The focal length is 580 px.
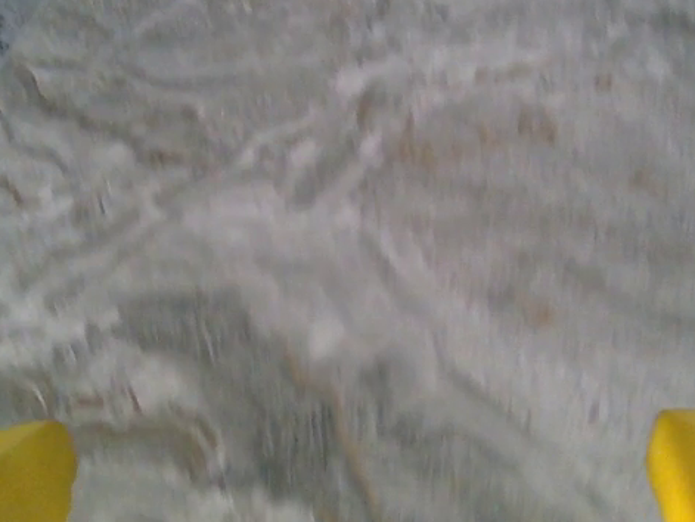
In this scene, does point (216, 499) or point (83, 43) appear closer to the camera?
point (216, 499)

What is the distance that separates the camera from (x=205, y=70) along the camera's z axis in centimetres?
24.1

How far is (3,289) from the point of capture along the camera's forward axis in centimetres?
20.3

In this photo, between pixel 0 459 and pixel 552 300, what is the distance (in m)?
0.151

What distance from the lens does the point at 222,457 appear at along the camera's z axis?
0.170 meters

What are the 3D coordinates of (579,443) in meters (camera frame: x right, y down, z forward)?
(0.064, 0.050, 0.162)

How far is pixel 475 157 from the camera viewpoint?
0.207 metres

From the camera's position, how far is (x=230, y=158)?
0.218 meters

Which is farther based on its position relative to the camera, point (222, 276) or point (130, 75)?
point (130, 75)

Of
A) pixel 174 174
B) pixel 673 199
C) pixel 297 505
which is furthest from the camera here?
pixel 174 174

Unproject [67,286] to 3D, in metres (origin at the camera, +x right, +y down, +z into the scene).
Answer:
(-0.097, 0.009, 0.201)

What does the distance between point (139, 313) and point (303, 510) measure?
0.272 ft

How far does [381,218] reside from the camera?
20.0 cm

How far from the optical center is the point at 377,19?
9.60 inches

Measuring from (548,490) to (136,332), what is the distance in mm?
133

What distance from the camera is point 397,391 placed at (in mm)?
173

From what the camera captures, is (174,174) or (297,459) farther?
(174,174)

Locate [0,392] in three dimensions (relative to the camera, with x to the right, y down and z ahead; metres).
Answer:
(-0.111, 0.042, 0.186)

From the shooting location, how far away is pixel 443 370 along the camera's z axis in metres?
0.175

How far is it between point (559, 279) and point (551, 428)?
46 millimetres

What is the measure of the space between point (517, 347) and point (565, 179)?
64 mm

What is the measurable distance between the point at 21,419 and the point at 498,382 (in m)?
0.146

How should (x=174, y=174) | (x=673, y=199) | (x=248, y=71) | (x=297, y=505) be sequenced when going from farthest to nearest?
(x=248, y=71) > (x=174, y=174) > (x=673, y=199) > (x=297, y=505)
